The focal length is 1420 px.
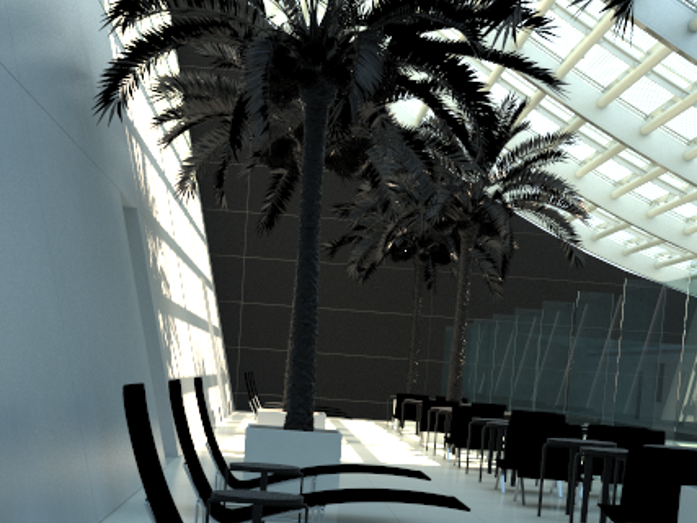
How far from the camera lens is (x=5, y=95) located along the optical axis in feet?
33.3

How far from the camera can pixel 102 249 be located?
46.8 ft

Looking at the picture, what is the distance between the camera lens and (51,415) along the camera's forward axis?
9537 millimetres

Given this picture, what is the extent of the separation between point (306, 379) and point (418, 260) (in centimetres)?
2190

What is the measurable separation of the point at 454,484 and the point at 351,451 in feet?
19.2

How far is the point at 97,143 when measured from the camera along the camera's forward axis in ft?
51.1

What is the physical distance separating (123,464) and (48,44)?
3697 mm

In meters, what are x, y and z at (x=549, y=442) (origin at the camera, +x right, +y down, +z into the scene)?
(1.96, 1.74, 13.83)

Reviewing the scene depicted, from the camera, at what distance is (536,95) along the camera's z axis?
2973 cm

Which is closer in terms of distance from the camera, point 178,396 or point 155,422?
point 178,396

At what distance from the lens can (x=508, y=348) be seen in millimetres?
28970

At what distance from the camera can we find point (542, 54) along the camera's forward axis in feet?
91.0

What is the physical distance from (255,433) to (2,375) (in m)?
6.58

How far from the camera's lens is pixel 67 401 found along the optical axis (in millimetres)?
10347

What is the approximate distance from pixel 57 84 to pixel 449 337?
82.4 feet

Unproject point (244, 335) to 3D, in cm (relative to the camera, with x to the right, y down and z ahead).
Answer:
(-289, 206, 3978)

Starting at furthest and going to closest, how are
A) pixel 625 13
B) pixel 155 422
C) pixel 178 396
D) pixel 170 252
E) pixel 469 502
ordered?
pixel 170 252 → pixel 155 422 → pixel 469 502 → pixel 178 396 → pixel 625 13

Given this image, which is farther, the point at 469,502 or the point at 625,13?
the point at 469,502

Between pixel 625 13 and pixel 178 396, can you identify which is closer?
pixel 625 13

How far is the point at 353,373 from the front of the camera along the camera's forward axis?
131 feet

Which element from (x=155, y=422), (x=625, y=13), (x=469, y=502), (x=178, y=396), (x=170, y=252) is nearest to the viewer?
(x=625, y=13)

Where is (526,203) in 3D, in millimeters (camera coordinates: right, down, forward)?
(3504, -1089, 28767)

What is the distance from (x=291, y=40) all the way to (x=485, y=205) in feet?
41.9
